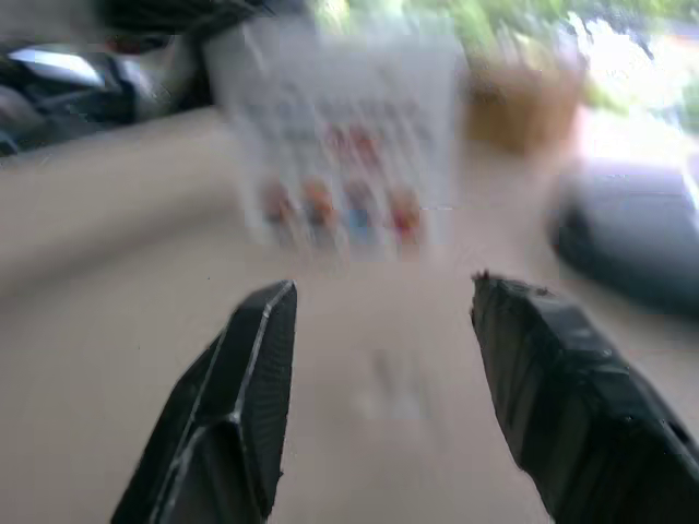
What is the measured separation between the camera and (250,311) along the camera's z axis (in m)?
0.077

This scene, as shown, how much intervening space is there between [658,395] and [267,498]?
6.1 centimetres

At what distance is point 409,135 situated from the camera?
0.306 metres

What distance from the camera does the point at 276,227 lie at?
342 mm

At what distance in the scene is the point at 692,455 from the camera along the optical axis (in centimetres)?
5.7

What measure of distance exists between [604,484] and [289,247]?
0.276m

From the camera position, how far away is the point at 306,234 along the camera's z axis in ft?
1.090

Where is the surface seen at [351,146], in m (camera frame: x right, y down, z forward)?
(0.005, -0.085, 0.317)

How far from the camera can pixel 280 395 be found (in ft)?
0.263

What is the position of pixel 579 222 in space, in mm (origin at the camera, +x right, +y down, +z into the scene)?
(174, -30, 315)

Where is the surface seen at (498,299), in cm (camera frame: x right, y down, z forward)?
(3.2, 0.8, 8.9)

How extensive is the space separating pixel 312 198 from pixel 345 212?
29mm

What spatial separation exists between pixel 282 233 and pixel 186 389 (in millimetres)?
274

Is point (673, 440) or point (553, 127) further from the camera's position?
point (553, 127)

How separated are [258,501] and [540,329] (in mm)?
53

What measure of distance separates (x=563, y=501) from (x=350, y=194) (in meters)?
0.289

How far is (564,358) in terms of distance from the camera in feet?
0.210

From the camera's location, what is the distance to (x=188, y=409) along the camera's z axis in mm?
62

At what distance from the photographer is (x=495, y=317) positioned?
0.294 feet
